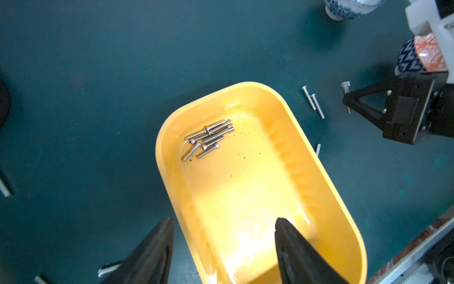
| the storage box at (294, 162) forward offset from the gripper tips along the gripper's pointing direction | 11.1 centimetres |
| lateral correction for the storage box at (294, 162) | right: 9.2 centimetres |
